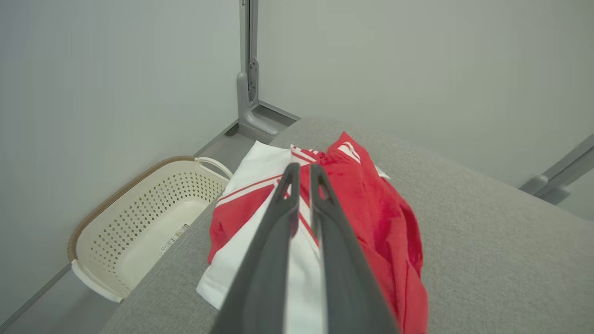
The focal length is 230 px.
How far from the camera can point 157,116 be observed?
0.488 metres

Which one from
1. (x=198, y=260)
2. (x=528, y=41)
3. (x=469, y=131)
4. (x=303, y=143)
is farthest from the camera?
(x=469, y=131)

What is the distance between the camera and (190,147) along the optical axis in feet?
2.084

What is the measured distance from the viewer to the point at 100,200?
0.439 m

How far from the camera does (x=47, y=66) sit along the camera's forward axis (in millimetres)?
279

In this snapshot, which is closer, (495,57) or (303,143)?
(303,143)

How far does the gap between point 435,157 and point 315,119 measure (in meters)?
0.220

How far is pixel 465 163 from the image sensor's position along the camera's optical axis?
2.297 feet

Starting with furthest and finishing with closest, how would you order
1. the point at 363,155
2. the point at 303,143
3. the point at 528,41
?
the point at 528,41, the point at 303,143, the point at 363,155

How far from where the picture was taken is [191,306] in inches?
7.59

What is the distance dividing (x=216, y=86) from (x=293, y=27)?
298 millimetres

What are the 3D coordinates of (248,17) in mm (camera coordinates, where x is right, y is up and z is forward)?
(-150, 455, 720)

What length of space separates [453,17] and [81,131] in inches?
30.78

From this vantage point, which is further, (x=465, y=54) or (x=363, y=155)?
(x=465, y=54)

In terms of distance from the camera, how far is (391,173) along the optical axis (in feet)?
1.085

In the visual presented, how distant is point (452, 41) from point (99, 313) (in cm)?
96.2

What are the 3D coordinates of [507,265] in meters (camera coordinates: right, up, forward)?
(0.241, -0.120, 0.247)

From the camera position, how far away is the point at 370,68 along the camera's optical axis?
0.665m

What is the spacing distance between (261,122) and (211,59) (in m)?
0.292

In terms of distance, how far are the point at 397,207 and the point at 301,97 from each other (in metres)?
0.661

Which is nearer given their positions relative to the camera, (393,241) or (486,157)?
(393,241)

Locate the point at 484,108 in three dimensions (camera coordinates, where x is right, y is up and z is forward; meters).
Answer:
(0.502, 0.137, 0.589)

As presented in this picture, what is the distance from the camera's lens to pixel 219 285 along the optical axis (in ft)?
0.647
